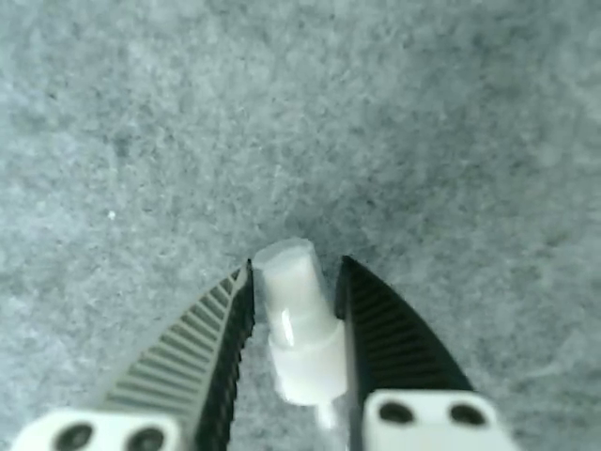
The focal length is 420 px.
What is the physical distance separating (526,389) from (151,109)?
14.5 cm

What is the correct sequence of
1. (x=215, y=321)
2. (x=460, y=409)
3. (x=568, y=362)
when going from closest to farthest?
(x=460, y=409) → (x=215, y=321) → (x=568, y=362)

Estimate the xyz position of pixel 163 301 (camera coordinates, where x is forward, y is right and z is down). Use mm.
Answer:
(125, -40, 21)

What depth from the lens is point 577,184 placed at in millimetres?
122

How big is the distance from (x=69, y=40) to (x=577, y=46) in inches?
5.10

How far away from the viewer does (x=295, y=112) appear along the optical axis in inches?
4.40

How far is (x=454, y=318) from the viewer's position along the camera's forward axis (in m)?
0.133

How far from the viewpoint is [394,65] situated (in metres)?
0.110

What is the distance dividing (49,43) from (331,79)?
0.070 metres

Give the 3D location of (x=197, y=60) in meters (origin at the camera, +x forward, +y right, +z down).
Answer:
(0.107, -0.026, -0.042)

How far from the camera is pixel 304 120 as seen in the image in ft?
0.369

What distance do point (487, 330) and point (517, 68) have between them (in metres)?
0.078

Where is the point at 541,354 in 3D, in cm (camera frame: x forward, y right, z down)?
(13.8, 7.9, 4.1)

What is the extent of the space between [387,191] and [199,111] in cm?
5.5

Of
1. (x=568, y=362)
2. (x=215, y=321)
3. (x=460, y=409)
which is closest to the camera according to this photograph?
(x=460, y=409)

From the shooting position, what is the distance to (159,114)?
0.110 metres

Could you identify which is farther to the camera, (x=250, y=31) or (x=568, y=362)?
(x=568, y=362)

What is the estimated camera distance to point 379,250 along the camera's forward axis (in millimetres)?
124

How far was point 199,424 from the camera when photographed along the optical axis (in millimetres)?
76

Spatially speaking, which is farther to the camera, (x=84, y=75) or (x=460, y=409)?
(x=84, y=75)

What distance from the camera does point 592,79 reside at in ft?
0.374

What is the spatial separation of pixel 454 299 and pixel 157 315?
0.295 feet
